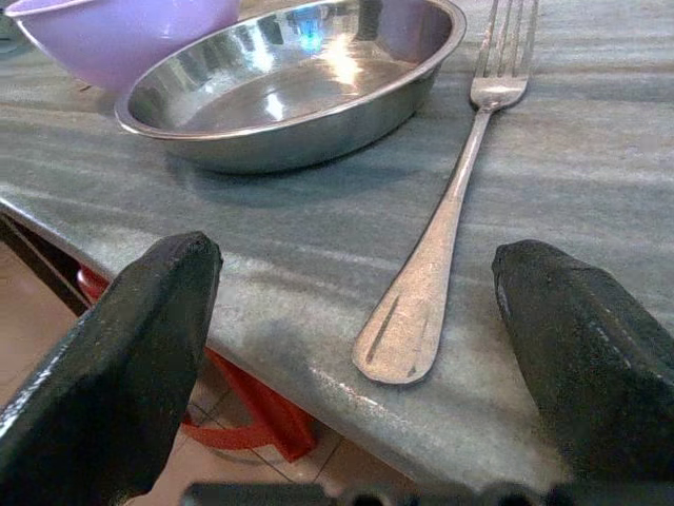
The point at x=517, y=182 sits 13 centimeters from the camera.
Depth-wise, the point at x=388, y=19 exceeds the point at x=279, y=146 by 7 centimeters.
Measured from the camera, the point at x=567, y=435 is 7 centimeters away.
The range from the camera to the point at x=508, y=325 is 9 centimeters.
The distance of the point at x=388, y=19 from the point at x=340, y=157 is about 9 centimeters.
